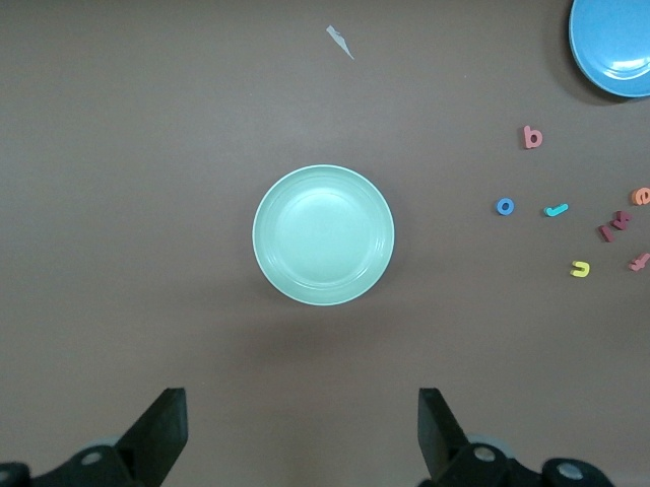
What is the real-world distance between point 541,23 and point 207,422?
762 mm

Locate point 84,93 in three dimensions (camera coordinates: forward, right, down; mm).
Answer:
(528, -330, -209)

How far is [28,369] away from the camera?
58.0 centimetres

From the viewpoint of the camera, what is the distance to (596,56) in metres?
0.551

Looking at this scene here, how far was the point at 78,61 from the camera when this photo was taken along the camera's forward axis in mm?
522

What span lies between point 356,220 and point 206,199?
21.6 centimetres

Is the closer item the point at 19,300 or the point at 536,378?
the point at 19,300

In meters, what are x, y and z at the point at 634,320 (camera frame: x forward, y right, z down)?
(0.618, 0.485, 0.114)

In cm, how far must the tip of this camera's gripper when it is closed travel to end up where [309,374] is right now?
45.9

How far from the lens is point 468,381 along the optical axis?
2.030 ft

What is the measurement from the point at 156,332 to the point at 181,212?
0.600ft

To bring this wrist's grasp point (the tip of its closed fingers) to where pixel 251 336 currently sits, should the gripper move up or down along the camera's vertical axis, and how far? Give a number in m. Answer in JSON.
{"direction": "down", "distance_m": 0.070}

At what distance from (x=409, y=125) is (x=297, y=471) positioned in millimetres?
561

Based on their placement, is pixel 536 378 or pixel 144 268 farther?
pixel 536 378

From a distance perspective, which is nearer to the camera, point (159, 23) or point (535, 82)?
point (159, 23)

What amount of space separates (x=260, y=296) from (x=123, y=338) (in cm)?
21.3

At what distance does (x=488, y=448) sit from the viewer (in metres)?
0.105

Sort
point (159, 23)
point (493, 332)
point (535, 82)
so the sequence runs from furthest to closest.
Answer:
point (493, 332) > point (535, 82) > point (159, 23)

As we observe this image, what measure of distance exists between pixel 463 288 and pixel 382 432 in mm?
263

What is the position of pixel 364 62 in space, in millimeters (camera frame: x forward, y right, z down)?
(541, 50, -256)

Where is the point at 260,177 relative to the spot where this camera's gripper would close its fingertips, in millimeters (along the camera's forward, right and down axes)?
(393, -85, -163)

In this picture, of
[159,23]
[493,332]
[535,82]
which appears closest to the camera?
[159,23]

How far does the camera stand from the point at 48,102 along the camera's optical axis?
1.730 feet

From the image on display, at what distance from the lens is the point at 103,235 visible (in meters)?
0.557

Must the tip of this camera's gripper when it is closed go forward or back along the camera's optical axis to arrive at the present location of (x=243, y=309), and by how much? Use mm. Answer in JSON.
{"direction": "forward", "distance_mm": 419}

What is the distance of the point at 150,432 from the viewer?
4.69 inches

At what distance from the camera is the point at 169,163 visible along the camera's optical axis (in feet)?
1.796
